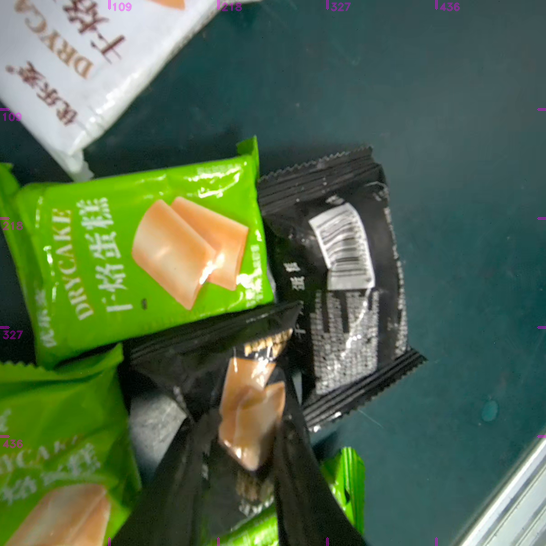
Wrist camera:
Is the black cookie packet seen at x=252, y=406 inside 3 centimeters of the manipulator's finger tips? Yes
